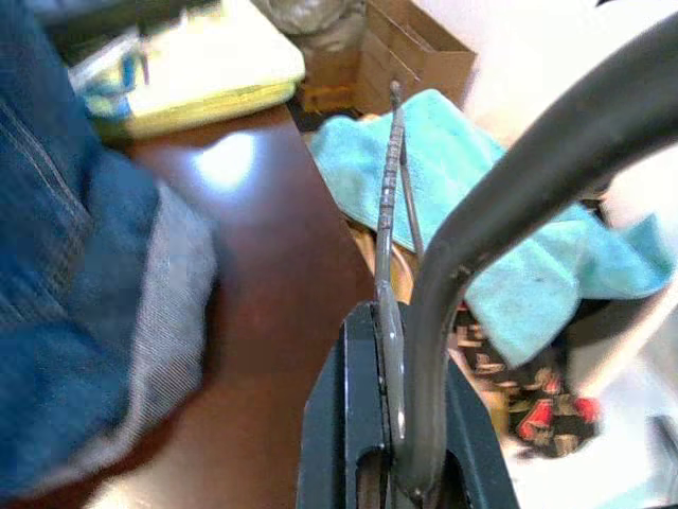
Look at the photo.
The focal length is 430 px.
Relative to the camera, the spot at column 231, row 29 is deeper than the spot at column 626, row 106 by 0.312 m.
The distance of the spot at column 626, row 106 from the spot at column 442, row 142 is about 0.424 m.
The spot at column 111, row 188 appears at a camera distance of 0.202 m.
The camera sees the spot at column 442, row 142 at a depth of 0.443 m.
